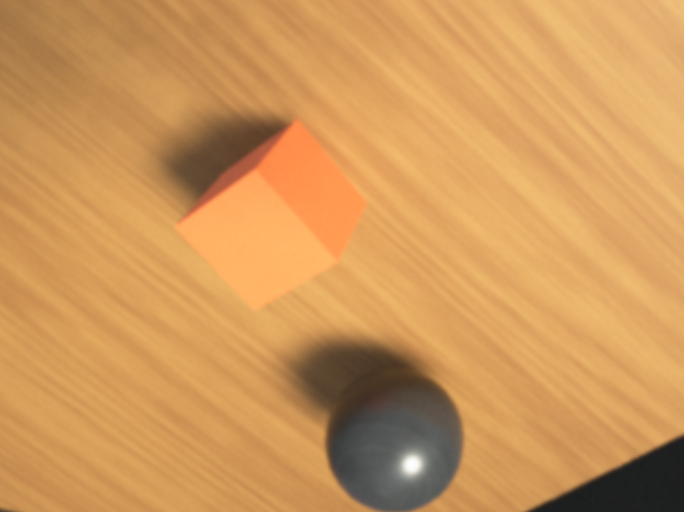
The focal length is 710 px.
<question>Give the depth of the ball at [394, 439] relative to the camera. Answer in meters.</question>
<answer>Somewhere near 0.262 meters.</answer>
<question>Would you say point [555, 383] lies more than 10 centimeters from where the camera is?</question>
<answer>yes</answer>
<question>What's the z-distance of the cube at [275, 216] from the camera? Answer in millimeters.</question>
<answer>229 millimeters from the camera.</answer>
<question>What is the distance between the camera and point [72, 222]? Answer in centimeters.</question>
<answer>Looks like 31.1 centimeters.</answer>
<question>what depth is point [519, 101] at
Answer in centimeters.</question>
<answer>I'd say 22.7 centimeters.</answer>
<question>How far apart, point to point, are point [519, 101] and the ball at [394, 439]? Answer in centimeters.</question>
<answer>I get 13.0 centimeters.</answer>
